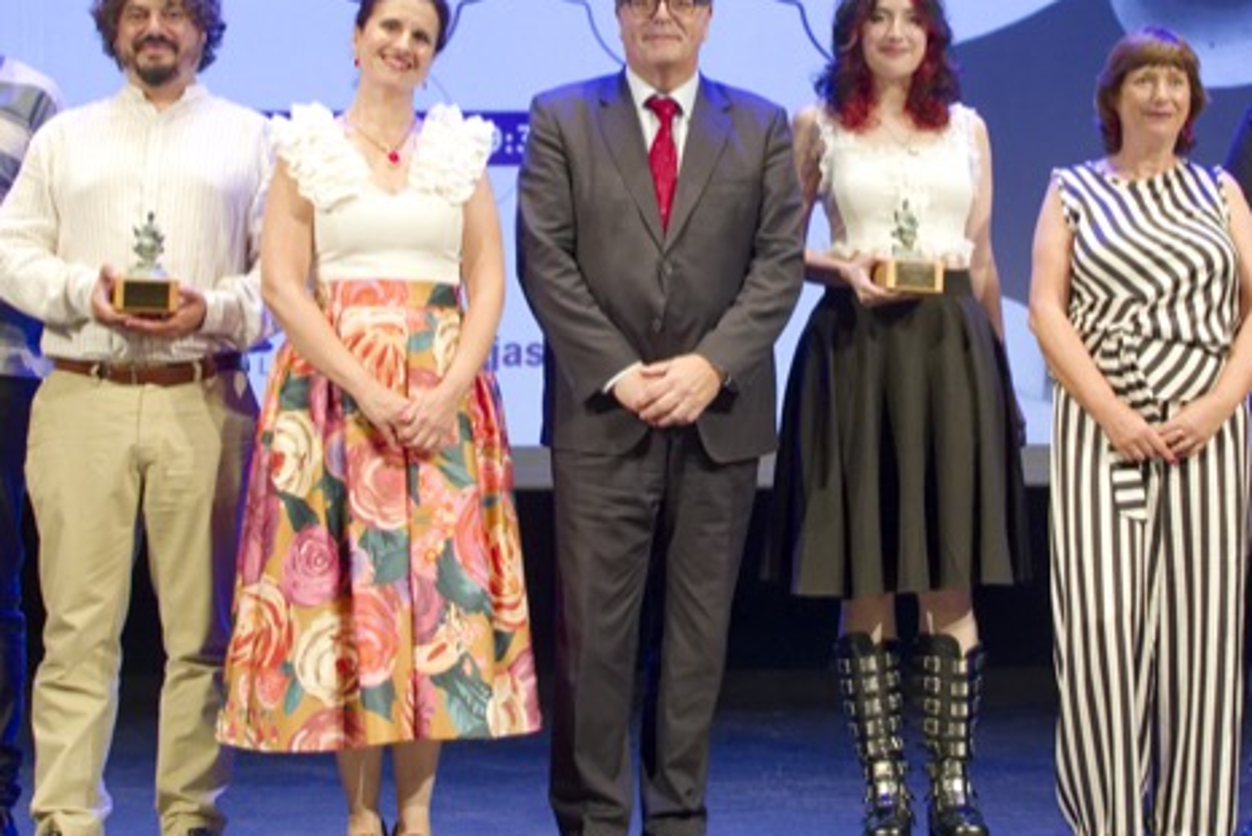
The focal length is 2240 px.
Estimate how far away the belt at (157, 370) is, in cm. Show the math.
Edge pixels: (50, 371), (241, 365)
True size: about 26.9 cm
Apparent size = sqrt((241 - 50)^2 + (371 - 365)^2) = 191 px
Distance = focal length * true size / apparent size = 2240 * 26.9 / 191 = 315.5 cm
